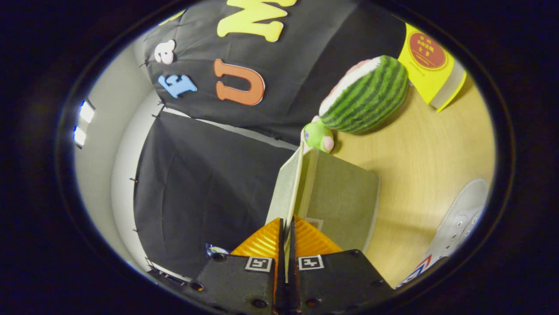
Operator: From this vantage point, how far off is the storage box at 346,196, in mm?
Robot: ~177 mm
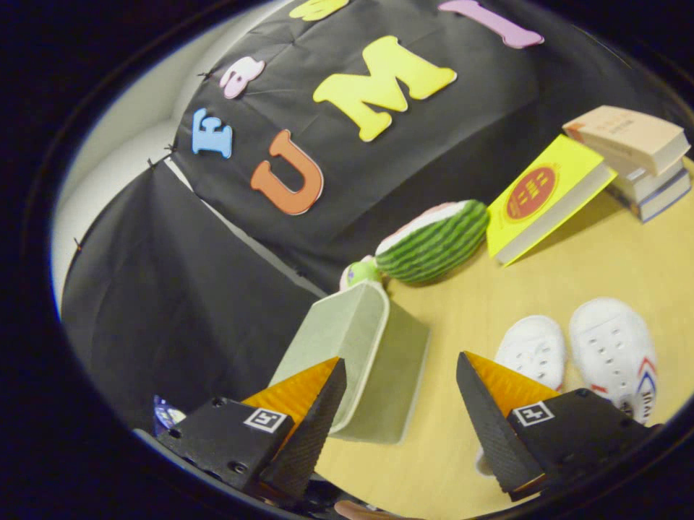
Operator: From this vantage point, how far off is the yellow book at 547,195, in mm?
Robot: ~250 mm
